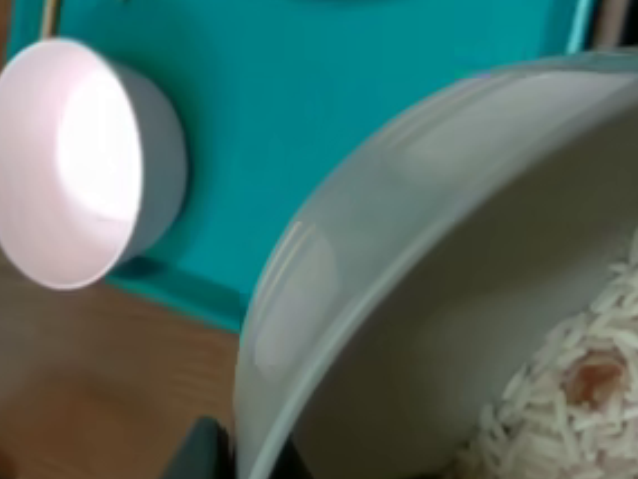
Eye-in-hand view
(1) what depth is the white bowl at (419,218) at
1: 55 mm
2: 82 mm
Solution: 2: 82 mm
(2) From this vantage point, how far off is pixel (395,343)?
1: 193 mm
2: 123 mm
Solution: 2: 123 mm
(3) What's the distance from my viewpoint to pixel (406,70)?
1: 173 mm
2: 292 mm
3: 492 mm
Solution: 2: 292 mm
